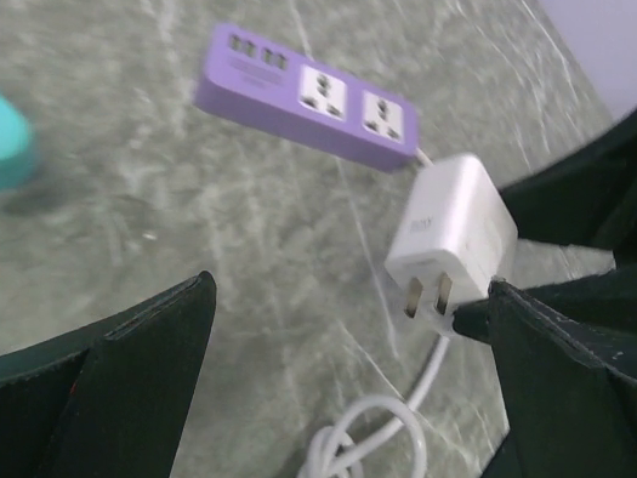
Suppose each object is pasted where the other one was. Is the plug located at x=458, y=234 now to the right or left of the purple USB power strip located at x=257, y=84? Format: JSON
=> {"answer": "left"}
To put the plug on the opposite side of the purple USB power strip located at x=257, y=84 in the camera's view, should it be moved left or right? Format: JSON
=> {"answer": "left"}
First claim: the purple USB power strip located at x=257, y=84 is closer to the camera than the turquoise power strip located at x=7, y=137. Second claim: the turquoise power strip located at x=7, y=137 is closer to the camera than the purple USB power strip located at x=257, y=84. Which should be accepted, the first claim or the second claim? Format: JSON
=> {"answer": "the second claim"}
